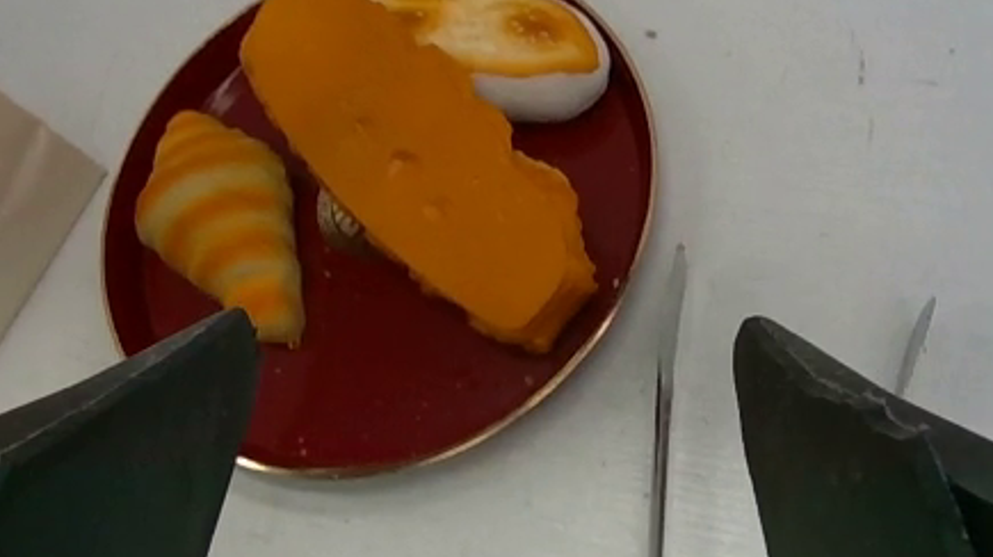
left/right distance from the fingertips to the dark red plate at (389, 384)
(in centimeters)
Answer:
Left by 6.4 cm
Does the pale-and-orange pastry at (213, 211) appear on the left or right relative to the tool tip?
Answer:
Left
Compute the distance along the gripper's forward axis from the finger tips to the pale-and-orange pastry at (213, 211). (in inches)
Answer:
About 8.3 in
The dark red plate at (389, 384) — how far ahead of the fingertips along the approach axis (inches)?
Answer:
About 5.5 in
